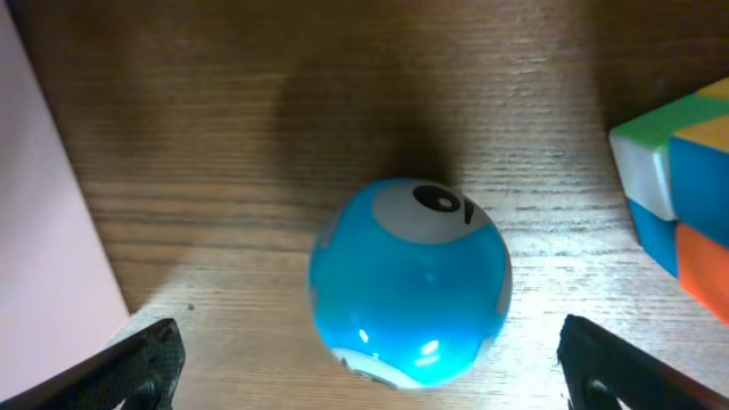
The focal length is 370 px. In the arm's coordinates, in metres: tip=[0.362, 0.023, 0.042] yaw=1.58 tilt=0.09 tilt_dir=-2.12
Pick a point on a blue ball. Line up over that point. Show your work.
Blue ball: at (411, 265)
Going straight down, the gripper lands at: (360, 339)
Error right in the image ≈ 0.012 m
Error up in the image ≈ 0.021 m
Image right, in the arm's axes = (cos(yaw), sin(yaw)) = (cos(1.58), sin(1.58)) = (-0.009, 1.000)
Image up, in the arm's axes = (-sin(yaw), cos(yaw)) = (-1.000, -0.009)
Move = error right * image right + error up * image up = 0.012 * (-0.009, 1.000) + 0.021 * (-1.000, -0.009) = (-0.021, 0.012) m
Target = tip + move = (0.362, 0.023) + (-0.021, 0.012) = (0.341, 0.035) m
Distance to move = sqrt((-0.021)^2 + 0.012^2) = 0.024 m
Lined up already (within 0.02 m)? 0.024 >= 0.02, so no
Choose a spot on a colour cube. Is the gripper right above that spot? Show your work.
Colour cube: at (669, 144)
Going straight down, the gripper lands at: (360, 339)
Error right in the image ≈ 0.077 m
Error up in the image ≈ 0.047 m
Image right, in the arm's axes = (cos(yaw), sin(yaw)) = (cos(1.58), sin(1.58)) = (-0.009, 1.000)
Image up, in the arm's axes = (-sin(yaw), cos(yaw)) = (-1.000, -0.009)
Move = error right * image right + error up * image up = 0.077 * (-0.009, 1.000) + 0.047 * (-1.000, -0.009) = (-0.048, 0.077) m
Target = tip + move = (0.362, 0.023) + (-0.048, 0.077) = (0.314, 0.100) m
Distance to move = sqrt((-0.048)^2 + 0.077^2) = 0.091 m
Lined up (within 0.02 m)? 0.091 >= 0.02, so no
